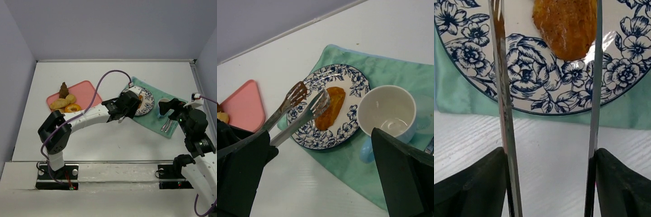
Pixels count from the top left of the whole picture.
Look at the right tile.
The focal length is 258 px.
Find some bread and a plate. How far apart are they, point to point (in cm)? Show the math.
Bread: at (563, 4), depth ≈ 21.0 cm
Plate: at (468, 60), depth ≈ 23.3 cm
Gap in the image plane ≈ 9.5 cm
Depth gap = 23.3 − 21.0 = 2.3 cm
Distance = √(gap in the image plane² + depth gap²) = √(9.5² + 2.3²) = 9.8 cm
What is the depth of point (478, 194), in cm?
9.6
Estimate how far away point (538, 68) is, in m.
0.240
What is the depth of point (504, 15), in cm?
23.7
